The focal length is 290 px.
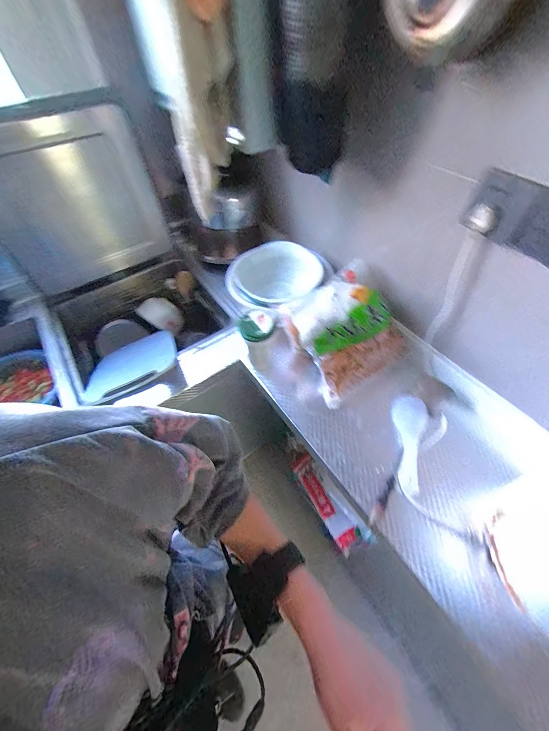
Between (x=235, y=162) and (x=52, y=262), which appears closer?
(x=235, y=162)

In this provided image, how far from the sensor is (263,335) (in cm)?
60.9

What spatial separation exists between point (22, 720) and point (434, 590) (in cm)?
55.1

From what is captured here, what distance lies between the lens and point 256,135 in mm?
540

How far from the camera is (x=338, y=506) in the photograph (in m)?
0.970

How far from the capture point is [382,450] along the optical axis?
60.8 centimetres

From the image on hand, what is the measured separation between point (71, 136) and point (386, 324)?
88.7cm

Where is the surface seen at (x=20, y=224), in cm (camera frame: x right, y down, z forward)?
(-70.7, -39.4, 80.1)

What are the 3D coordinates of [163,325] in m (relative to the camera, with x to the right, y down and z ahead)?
(-0.377, -0.138, 0.984)

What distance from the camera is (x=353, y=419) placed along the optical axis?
657 millimetres

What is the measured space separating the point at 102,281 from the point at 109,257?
84 mm

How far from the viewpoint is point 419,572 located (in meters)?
0.500

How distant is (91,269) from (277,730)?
160.9 centimetres

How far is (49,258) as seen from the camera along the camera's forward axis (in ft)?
2.850

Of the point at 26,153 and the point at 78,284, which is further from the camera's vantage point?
the point at 78,284

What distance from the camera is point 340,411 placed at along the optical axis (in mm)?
667

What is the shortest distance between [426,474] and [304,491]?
576 millimetres

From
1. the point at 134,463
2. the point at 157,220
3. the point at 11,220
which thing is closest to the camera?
the point at 134,463

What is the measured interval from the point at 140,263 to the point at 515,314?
43.24 inches

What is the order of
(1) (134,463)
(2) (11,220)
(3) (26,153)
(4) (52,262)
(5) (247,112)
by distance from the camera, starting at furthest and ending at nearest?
(4) (52,262) → (2) (11,220) → (3) (26,153) → (5) (247,112) → (1) (134,463)

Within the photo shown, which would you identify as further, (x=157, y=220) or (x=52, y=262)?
(x=157, y=220)

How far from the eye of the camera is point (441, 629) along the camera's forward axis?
3.132ft

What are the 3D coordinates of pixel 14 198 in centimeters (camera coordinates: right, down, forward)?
(-68.2, -44.0, 75.3)
